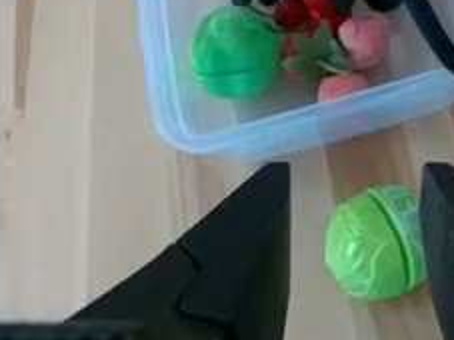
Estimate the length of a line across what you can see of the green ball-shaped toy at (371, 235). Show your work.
Actual span ~ 5.0 cm
Opposite edges: (367, 189), (379, 300)
Apparent span = sqrt((379 - 367)**2 + (300 - 189)**2) = 112 px
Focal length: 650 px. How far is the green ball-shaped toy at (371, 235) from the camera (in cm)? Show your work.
Distance from the camera = focal length * actual span / apparent span = 650 * 5.0 / 112 = 29.0 cm
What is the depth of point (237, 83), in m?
0.347
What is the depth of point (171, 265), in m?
0.069
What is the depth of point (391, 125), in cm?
35.2
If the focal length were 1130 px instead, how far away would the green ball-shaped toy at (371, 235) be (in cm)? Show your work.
Distance from the camera = focal length * actual span / apparent span = 1130 * 5.0 / 112 = 50.4 cm
